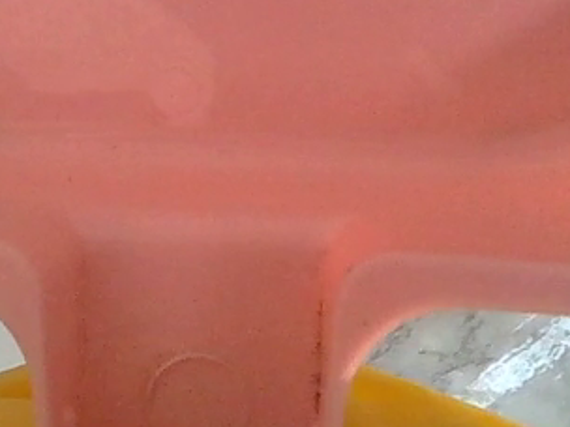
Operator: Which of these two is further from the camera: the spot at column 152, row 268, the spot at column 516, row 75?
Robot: the spot at column 516, row 75
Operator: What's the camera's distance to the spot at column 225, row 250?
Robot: 6.9 cm
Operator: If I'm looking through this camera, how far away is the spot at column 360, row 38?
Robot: 9.2 cm
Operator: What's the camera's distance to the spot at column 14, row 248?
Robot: 6.3 cm
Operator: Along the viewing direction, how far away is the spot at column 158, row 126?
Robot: 9.4 cm
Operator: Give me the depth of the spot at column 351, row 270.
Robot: 6.5 cm
